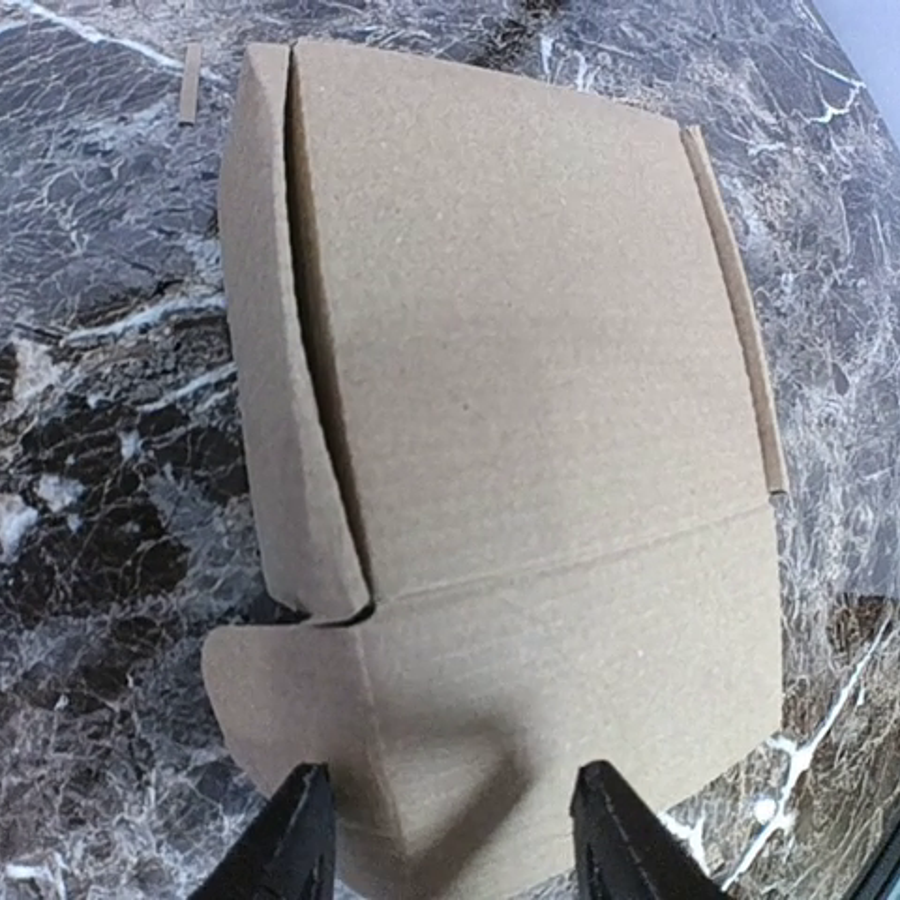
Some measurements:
Q: distance from fingertips to the thin cardboard strip at (692, 135)? Roughly is fine. Spell it out.
A: sixteen centimetres
Q: Determine the axial distance between the fingertips and the plain brown paper box at (512, 449). Roughly is fine. Spell it out.
A: three centimetres
Q: in gripper-cam coordinates, is the plain brown paper box at (512, 449) an up move or a down move?
A: up
